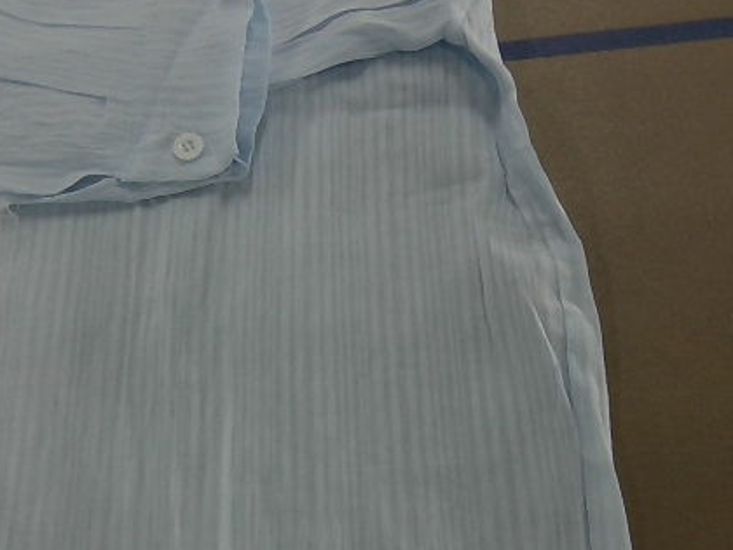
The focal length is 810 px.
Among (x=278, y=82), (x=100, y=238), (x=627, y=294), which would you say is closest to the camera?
(x=627, y=294)

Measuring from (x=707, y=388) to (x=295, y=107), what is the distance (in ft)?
0.626

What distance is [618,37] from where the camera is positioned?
33.8cm

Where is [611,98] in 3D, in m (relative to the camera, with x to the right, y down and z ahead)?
(0.098, -0.071, 0.327)

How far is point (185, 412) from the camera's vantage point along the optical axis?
0.286 meters

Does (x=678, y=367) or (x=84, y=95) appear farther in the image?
(x=84, y=95)

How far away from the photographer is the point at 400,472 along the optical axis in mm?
271

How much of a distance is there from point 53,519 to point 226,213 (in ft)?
0.419

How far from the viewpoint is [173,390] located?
0.951ft

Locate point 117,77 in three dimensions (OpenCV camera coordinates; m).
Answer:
(-0.105, -0.083, 0.347)

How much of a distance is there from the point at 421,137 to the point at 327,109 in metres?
0.041

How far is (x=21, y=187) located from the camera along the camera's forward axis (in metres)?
0.329

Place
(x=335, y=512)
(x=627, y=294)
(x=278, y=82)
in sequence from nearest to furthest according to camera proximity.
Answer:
(x=335, y=512), (x=627, y=294), (x=278, y=82)

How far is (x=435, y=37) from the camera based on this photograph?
32.8 cm

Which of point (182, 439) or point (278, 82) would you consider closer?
point (182, 439)

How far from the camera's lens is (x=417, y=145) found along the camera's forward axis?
321mm

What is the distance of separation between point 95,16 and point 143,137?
72 millimetres

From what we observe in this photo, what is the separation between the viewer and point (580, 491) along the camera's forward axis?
0.862 feet

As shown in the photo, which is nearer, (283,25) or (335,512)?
(335,512)

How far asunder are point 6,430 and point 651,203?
9.92 inches

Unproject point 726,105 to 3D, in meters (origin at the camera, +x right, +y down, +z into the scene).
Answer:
(0.142, -0.067, 0.320)

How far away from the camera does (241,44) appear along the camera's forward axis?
1.142 feet

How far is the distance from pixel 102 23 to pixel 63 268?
4.64 inches
